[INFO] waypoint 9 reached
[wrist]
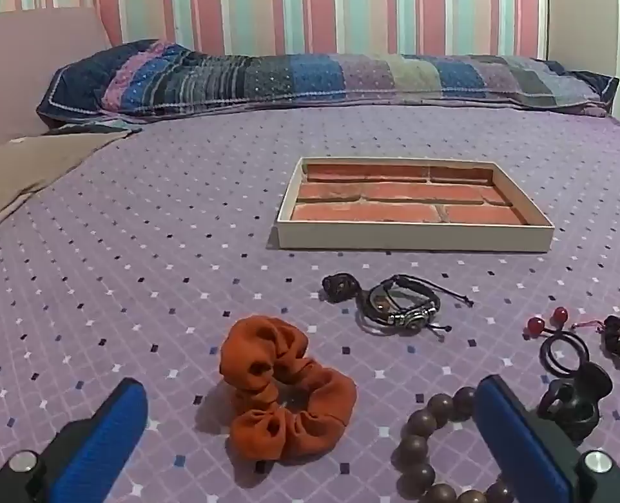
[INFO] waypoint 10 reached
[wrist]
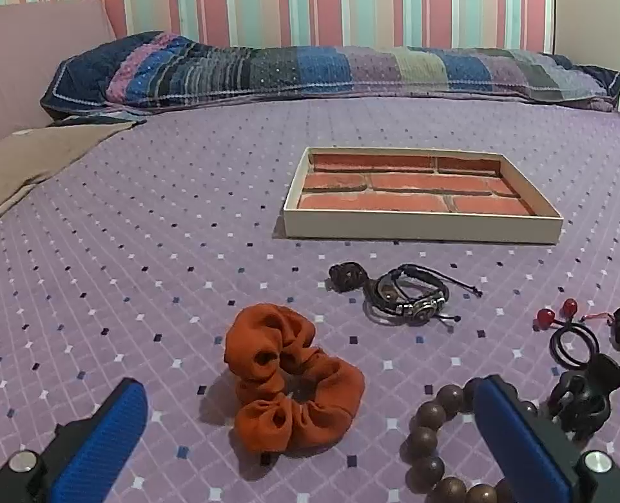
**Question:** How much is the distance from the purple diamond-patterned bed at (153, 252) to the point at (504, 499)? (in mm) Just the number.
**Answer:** 409

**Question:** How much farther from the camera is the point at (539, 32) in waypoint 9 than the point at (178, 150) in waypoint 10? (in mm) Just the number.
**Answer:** 791

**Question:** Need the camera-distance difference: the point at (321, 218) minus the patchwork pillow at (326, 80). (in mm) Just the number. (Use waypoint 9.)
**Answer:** -675

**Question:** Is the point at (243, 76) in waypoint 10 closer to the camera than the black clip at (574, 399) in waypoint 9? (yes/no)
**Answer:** no

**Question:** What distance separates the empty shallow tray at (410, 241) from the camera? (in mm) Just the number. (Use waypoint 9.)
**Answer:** 430

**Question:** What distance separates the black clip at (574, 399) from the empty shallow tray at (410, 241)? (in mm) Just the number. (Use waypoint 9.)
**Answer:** 257

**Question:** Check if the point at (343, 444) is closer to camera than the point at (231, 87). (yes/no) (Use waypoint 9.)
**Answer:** yes

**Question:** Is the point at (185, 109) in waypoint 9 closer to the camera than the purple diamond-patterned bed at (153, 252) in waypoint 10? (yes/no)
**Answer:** no

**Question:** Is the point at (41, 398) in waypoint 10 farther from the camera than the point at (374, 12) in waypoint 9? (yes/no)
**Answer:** no

